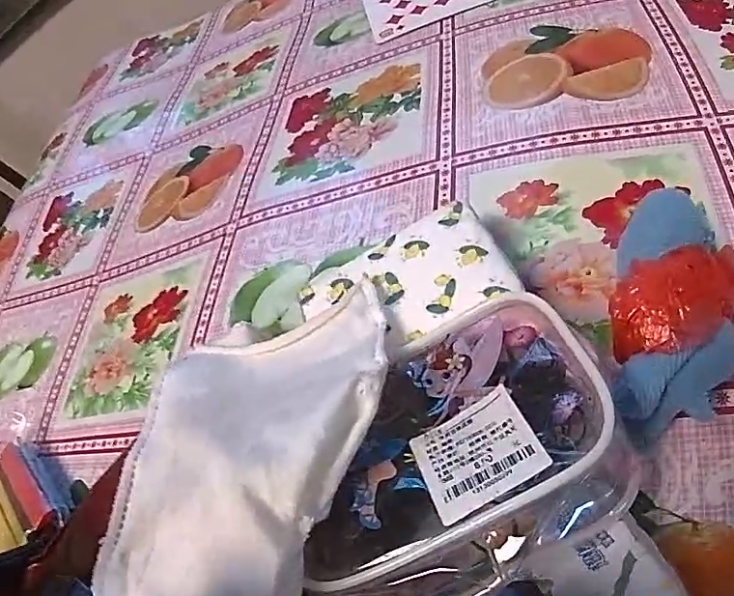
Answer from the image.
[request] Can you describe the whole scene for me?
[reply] A table is covered with a pink patterned cloth showing squares of fruit and flowers. On it are a clear case with a barcode label, a white pack with a yellow and green print, a piece of white fabric and a blue item with something shiny and red around it. Part of a playing card shows at the top edge.
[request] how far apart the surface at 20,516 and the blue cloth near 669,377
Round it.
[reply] 29 cm
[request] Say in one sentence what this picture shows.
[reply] It shows a cluttered tabletop with a fruit and flower tablecloth, a clear plastic case, white fabric and a few other small items.
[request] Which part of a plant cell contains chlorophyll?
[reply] The chloroplasts
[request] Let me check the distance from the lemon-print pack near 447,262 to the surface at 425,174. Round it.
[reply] 9 cm
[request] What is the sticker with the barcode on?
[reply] The barcode sticker is on the clear plastic case.
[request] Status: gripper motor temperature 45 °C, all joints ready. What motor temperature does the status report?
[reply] 45 °C
